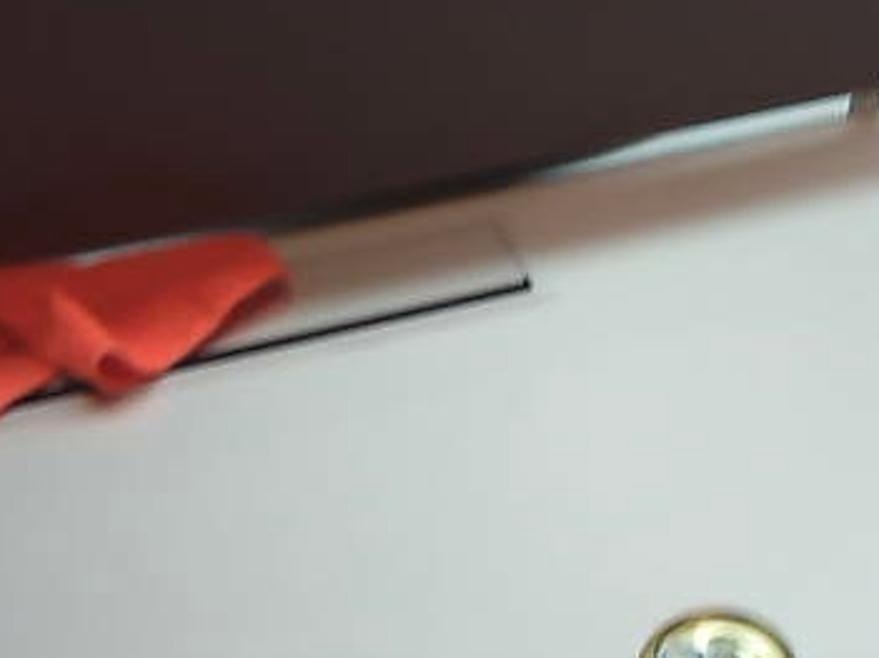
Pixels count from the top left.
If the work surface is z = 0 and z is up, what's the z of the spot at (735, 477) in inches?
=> 0.0 in
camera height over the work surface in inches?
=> 14.9 in
